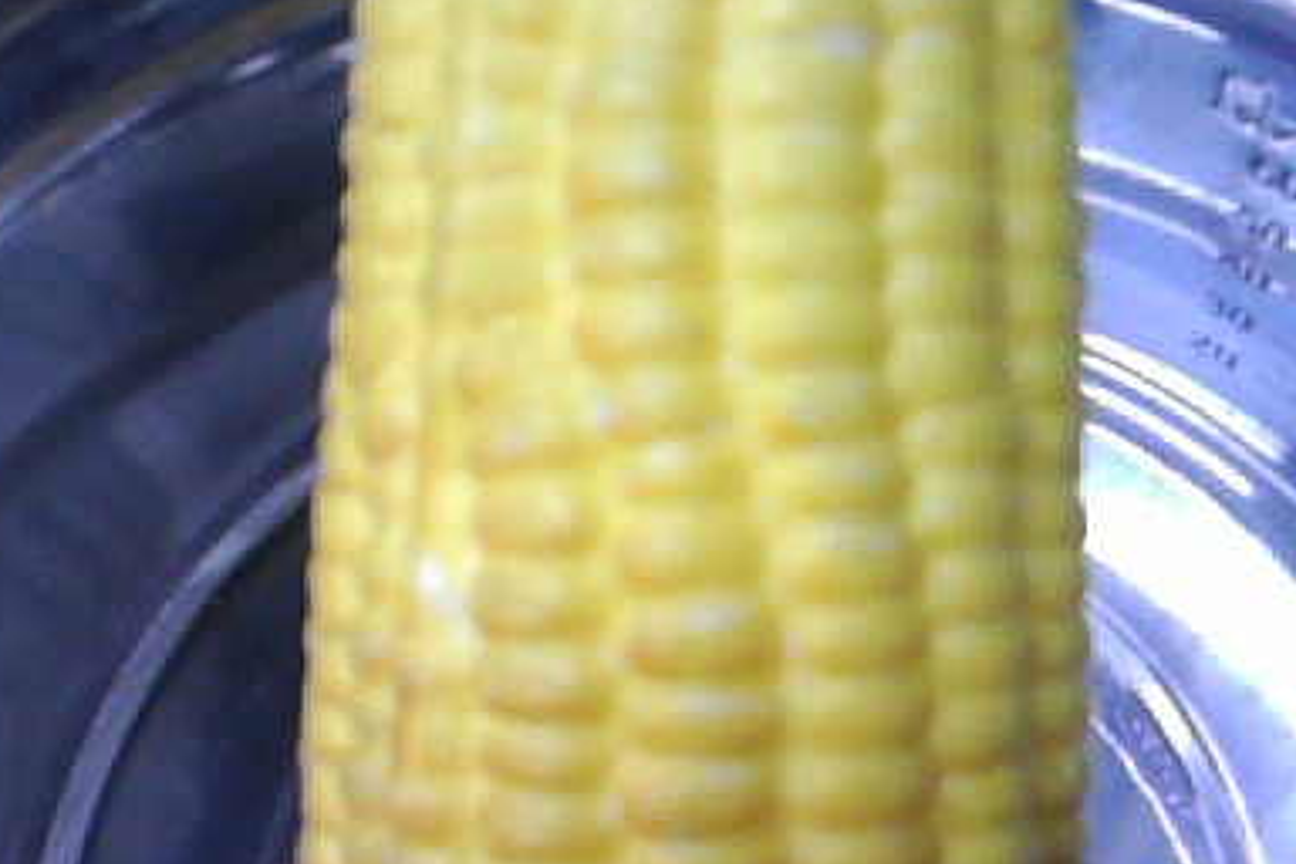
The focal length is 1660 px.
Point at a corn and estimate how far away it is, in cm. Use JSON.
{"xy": [700, 646], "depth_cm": 8.0}
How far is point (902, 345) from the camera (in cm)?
8.2
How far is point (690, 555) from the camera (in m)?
0.079
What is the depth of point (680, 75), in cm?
8.1
